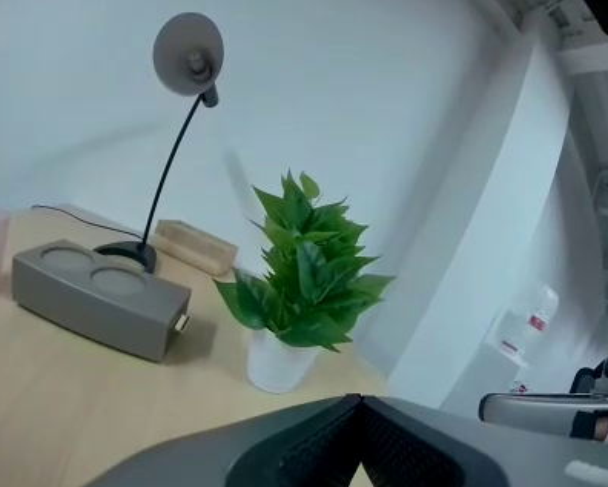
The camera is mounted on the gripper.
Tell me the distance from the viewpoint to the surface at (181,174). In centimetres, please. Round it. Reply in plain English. Relative to the camera, the surface at (181,174) sits at a depth of 71 centimetres.
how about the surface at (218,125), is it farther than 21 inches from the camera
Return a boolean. True
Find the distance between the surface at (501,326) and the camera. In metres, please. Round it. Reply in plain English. Looking through the camera, the surface at (501,326) is about 0.92 metres away.
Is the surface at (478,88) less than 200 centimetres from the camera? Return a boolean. True
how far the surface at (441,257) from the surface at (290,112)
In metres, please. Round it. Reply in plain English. Going straight from the surface at (441,257) to the surface at (290,112) covers 0.72 metres.
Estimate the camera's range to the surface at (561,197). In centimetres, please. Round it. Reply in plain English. From where the picture was taken, the surface at (561,197) is about 106 centimetres away.
